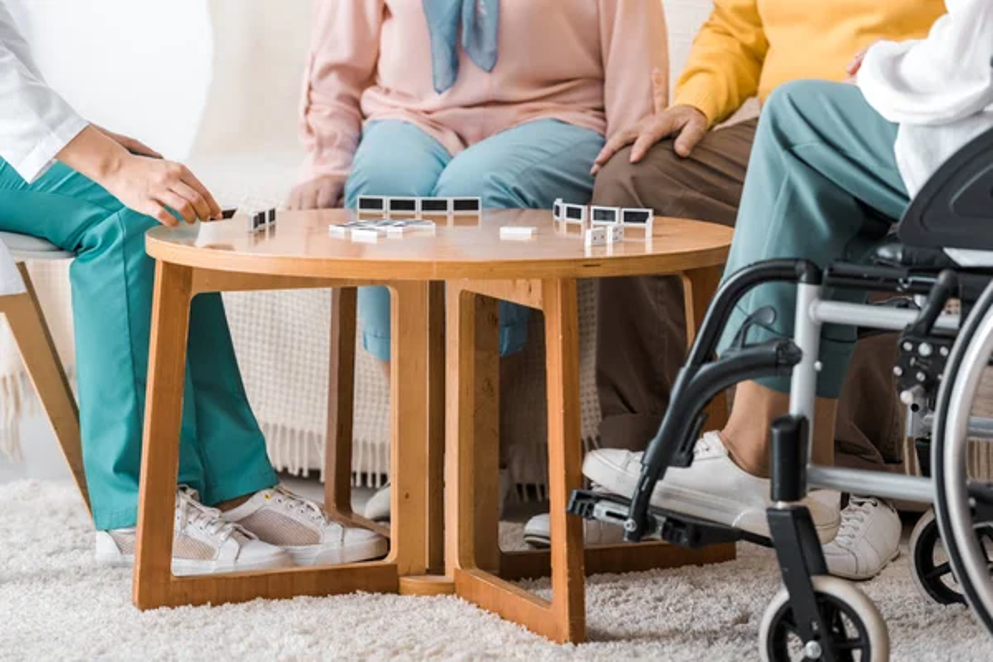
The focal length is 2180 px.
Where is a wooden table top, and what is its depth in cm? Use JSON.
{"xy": [439, 249], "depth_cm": 244.4}
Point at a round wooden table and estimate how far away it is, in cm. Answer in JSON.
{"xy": [419, 394], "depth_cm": 267.2}
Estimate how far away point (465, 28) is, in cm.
327.2
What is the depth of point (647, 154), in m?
3.051
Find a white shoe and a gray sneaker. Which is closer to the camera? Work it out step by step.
White shoe: at (709, 489), depth ≈ 240.1 cm
Gray sneaker: at (197, 543), depth ≈ 268.5 cm
Compare the depths: 240.1 < 268.5
Closer to the camera: white shoe
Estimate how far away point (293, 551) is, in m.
2.751
